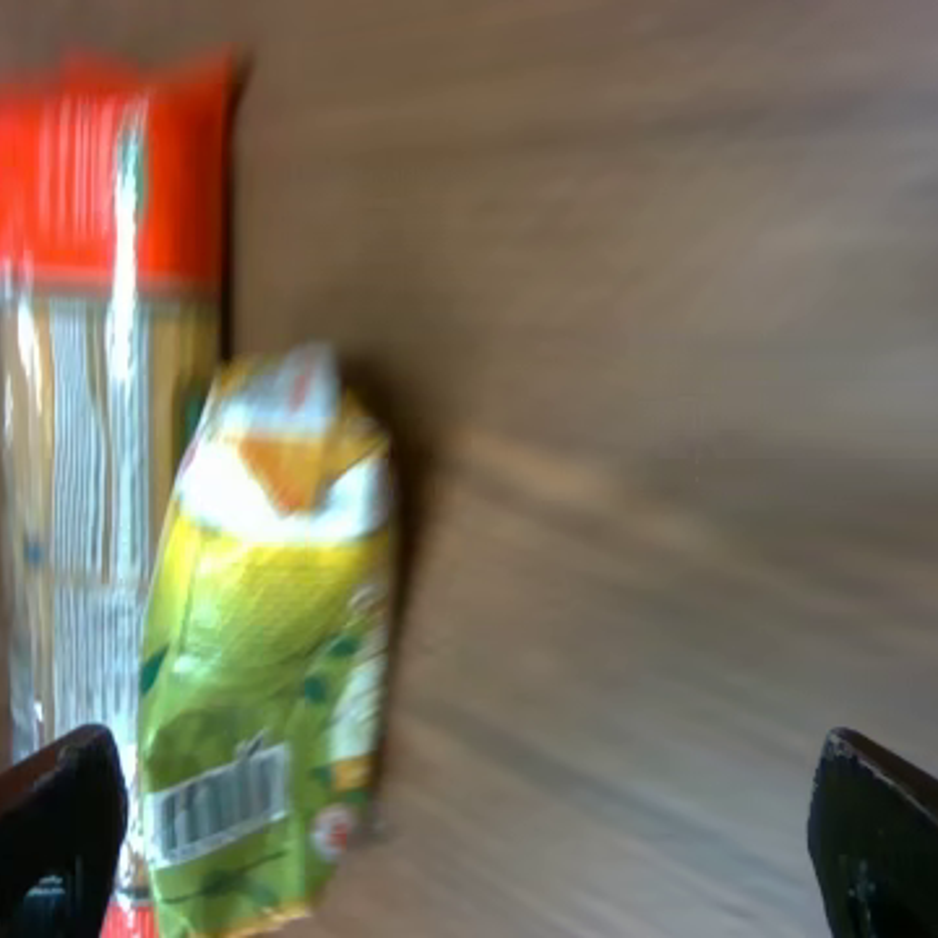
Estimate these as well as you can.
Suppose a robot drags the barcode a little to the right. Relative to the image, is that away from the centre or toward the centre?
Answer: Toward the centre.
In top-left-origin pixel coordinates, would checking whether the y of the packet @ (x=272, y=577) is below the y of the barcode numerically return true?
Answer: Yes.
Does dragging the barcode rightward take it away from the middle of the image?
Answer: No.
